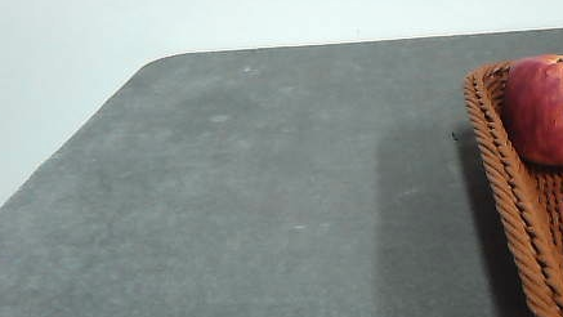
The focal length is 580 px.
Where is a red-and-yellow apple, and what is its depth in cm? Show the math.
Pixel: (559, 97)
Endpoints: (561, 56), (561, 164)
Size in pixels = 164 - 56 = 108 px
Real size: about 6.7 cm
Depth = focal length * real size / size in pixels = 580 * 6.7 / 108 = 36.0 cm
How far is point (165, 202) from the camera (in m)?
0.422
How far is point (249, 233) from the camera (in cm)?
38.0
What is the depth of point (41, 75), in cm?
75.6
